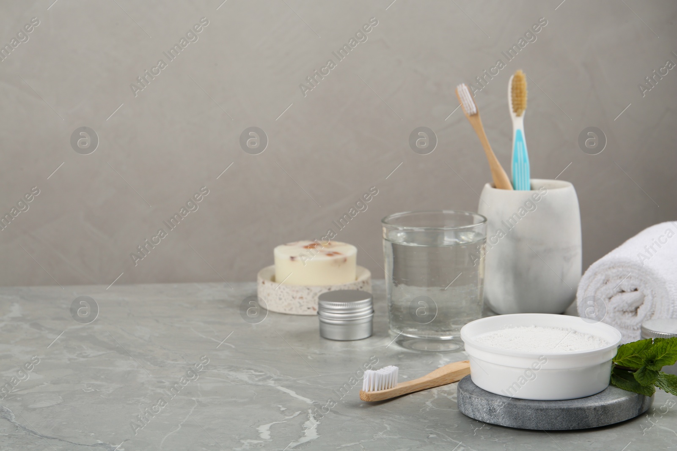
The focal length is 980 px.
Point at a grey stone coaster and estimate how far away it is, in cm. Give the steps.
Position in the image: (551, 410)
Opposite edges: (459, 407), (646, 410)
Apparent size = sqrt((646 - 459)^2 + (410 - 407)^2) = 187 px
Real size ≈ 11.3 cm
Depth = focal length * real size / apparent size = 980 * 11.3 / 187 = 59.2 cm
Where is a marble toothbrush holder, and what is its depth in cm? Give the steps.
Position in the image: (531, 247)
Opposite edges: (529, 312), (535, 179)
Apparent size = sqrt((535 - 529)^2 + (312 - 179)^2) = 133 px
Real size ≈ 10.5 cm
Depth = focal length * real size / apparent size = 980 * 10.5 / 133 = 77.4 cm
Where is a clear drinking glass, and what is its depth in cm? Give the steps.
Position in the image: (434, 277)
Opposite edges: (427, 349), (439, 210)
Apparent size = sqrt((439 - 427)^2 + (349 - 210)^2) = 140 px
Real size ≈ 10.5 cm
Depth = focal length * real size / apparent size = 980 * 10.5 / 140 = 73.5 cm
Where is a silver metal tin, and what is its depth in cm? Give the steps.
Position in the image: (345, 314)
Opposite edges: (317, 315), (373, 314)
Apparent size = sqrt((373 - 317)^2 + (315 - 314)^2) = 56 px
Real size ≈ 4.2 cm
Depth = focal length * real size / apparent size = 980 * 4.2 / 56 = 73.5 cm
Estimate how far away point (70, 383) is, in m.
0.665
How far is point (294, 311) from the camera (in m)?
0.819
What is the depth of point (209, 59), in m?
1.032
